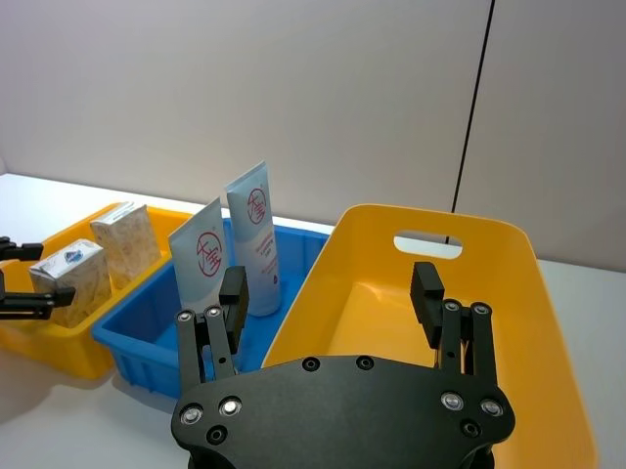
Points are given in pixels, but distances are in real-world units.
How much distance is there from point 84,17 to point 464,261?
70.8 cm

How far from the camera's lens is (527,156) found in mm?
533

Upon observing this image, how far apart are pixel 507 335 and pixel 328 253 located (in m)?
0.196

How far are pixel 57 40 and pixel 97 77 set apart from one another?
0.090 m

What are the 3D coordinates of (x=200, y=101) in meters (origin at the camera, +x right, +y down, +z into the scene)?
(-0.192, -0.221, 0.641)

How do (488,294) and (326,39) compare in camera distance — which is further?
(326,39)

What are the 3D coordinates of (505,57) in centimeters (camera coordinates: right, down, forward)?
(24.1, -22.3, 48.1)

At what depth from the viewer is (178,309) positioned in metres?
0.459

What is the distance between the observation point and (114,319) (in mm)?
366

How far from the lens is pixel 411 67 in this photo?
1.702 ft

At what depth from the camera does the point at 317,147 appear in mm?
618

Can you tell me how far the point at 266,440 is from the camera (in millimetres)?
102

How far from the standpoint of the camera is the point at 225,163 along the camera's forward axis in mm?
688

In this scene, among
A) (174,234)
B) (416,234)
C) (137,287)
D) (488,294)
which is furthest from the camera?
(416,234)

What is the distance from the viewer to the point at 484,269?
0.440 meters

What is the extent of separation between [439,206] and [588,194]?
0.202 meters

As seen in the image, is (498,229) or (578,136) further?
(578,136)

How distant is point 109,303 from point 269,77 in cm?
39.3

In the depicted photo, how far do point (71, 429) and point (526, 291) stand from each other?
436 millimetres

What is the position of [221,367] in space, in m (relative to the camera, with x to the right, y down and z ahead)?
(-0.034, 0.049, 0.139)

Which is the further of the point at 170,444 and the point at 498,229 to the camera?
the point at 498,229

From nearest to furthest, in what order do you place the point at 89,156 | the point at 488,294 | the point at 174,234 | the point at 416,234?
1. the point at 174,234
2. the point at 488,294
3. the point at 416,234
4. the point at 89,156

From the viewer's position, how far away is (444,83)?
0.516 m
